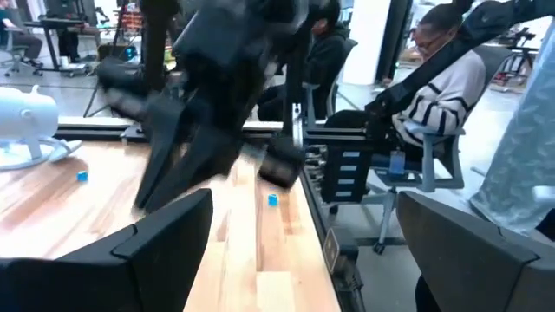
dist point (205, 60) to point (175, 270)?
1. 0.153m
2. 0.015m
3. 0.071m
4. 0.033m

1.

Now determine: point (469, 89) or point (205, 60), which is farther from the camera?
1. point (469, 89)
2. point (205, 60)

1.

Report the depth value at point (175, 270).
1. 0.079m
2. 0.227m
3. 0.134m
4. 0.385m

1.

